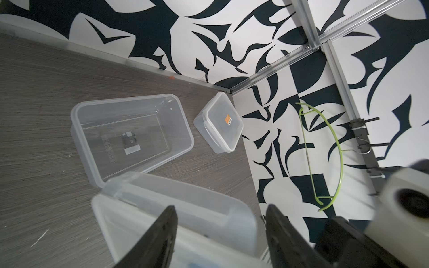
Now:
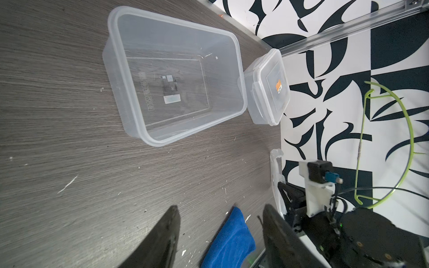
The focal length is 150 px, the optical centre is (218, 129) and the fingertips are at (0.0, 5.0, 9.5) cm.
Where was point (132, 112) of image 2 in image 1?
[90, 169]
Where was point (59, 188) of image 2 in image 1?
[32, 242]
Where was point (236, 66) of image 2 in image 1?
[182, 115]
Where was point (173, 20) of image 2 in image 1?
[120, 100]
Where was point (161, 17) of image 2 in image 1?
[111, 100]
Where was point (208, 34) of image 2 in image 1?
[152, 99]
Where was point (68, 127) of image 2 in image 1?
[42, 190]
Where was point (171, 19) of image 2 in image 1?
[118, 100]
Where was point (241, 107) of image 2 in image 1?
[190, 144]
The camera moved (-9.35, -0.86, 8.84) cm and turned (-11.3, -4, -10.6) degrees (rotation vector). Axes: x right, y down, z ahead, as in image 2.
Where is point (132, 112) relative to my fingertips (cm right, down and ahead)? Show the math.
Match in image 1: (90, 169)
Lens distortion: small
Corrected for the turn = (90, 169) rotated by (11.3, 4, 10.6) degrees = (107, 116)
Disparity in x = 107 − 132 = -25 px
Pixels from centre = 107 − 218 = -111 px
Depth = (focal length × move right − pixels from centre × move ahead) ÷ disparity = (150 × (-9.35) − (-111) × 8.84) ÷ (-25) = (-1402.5 − (-981.24)) ÷ (-25) = -421.26 ÷ (-25) = 16.9 cm
Right of the camera ≈ -9.7 cm
Down from the camera ≈ -1.7 cm
Offset = (right, down, depth) − fingertips = (-9.7, -1.7, 16.9) − (0.0, 5.0, 9.5) = (-9.7, -6.7, 7.4) cm
If I closed now, would that point be between the fingertips? no
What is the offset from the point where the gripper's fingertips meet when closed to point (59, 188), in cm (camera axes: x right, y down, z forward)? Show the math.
Match in image 1: (32, 242)
Lens distortion: small, but non-square pixels can throw off triangulation
Depth ≈ 18.6 cm
Right of the camera ≈ -19.7 cm
Down from the camera ≈ 6.9 cm
Offset = (right, down, depth) − fingertips = (-19.7, 6.9, 18.6) − (0.0, 5.0, 9.5) = (-19.7, 1.9, 9.1) cm
If I closed now, would that point be between the fingertips? no
